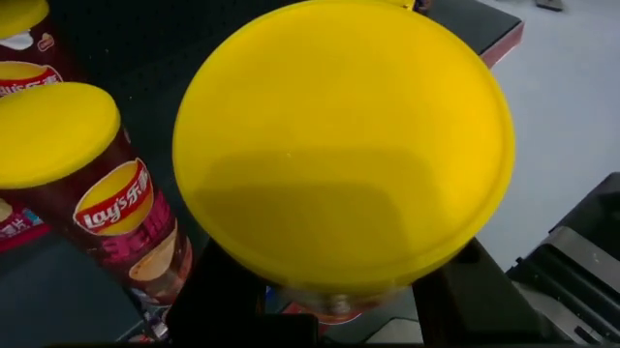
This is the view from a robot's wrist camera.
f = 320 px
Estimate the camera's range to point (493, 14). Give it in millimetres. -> 672 mm
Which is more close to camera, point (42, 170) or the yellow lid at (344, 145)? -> the yellow lid at (344, 145)
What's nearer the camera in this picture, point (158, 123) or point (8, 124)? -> point (8, 124)
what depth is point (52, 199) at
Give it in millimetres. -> 150 mm
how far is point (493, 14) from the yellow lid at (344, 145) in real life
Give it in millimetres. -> 801 mm
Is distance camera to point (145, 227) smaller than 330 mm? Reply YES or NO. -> YES
